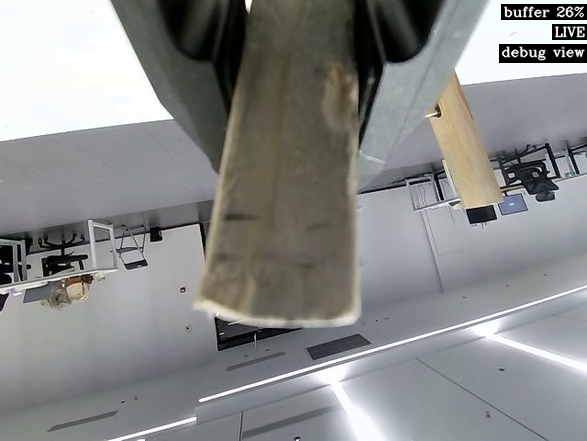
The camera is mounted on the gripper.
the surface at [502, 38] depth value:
374 millimetres
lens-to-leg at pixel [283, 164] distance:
58 millimetres
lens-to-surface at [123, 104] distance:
350 millimetres
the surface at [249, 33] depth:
64 millimetres
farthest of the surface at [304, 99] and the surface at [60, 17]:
the surface at [60, 17]
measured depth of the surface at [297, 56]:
63 millimetres
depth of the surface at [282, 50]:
63 millimetres
